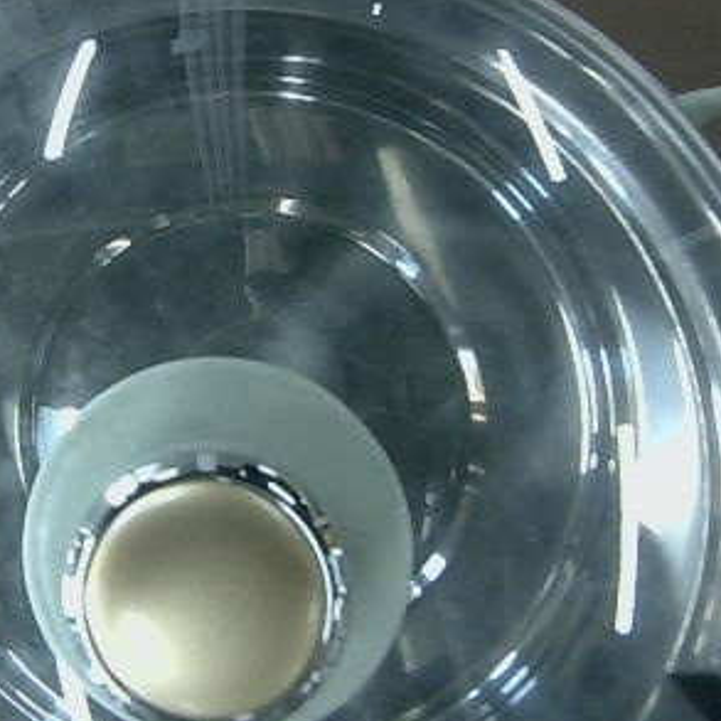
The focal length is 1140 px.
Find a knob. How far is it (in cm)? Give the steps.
Pixel: (203, 604)
Opposite edges: (105, 671), (306, 529)
Apparent size = √((306 − 105)² + (671 − 529)²) = 246 px
True size ≈ 3.8 cm
Distance from the camera = focal length × true size ÷ apparent size = 1140 × 3.8 ÷ 246 = 17.6 cm
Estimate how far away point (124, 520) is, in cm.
17.2
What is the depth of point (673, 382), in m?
0.239
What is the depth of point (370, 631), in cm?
19.4
